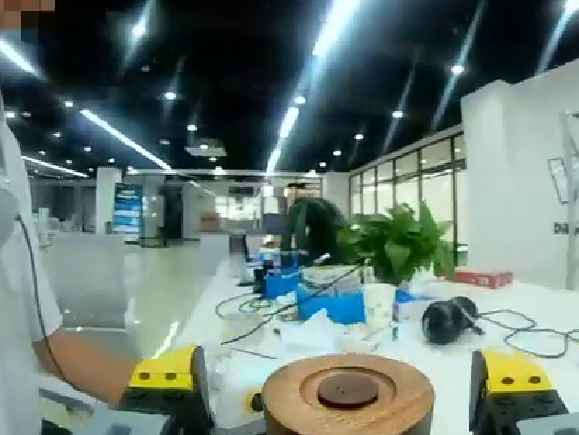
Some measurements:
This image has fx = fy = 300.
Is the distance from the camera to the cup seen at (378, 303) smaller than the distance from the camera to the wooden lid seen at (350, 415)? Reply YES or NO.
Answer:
NO
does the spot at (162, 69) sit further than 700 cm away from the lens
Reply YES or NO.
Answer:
NO
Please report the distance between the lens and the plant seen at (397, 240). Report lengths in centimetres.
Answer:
Depth: 77 cm.
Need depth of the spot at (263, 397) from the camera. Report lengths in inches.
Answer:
I'd estimate 4 in.
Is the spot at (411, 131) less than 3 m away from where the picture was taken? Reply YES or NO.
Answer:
NO
